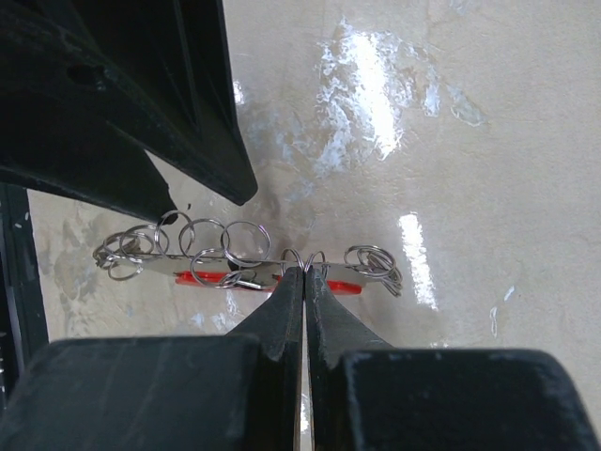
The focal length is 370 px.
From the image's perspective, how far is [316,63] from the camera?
251 mm

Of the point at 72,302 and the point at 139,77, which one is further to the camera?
the point at 72,302

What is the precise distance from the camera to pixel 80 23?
0.075m

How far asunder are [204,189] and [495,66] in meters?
0.207

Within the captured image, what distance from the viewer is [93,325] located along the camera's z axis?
270 millimetres

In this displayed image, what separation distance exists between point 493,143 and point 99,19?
0.217 m

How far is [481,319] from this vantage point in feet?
0.729

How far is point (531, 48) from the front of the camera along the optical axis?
0.226 metres

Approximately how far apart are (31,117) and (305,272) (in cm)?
11.1

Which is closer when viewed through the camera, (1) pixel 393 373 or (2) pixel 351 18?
(1) pixel 393 373

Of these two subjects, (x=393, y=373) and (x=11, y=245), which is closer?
(x=393, y=373)

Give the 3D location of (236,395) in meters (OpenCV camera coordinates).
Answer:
(-0.006, 0.014, 0.032)

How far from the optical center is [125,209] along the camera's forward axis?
15.3 cm

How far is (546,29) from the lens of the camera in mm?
225

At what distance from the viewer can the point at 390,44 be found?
243 millimetres

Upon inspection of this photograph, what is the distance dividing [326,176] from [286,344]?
182 millimetres

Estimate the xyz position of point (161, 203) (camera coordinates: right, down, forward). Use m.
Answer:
(-0.068, -0.013, 0.170)
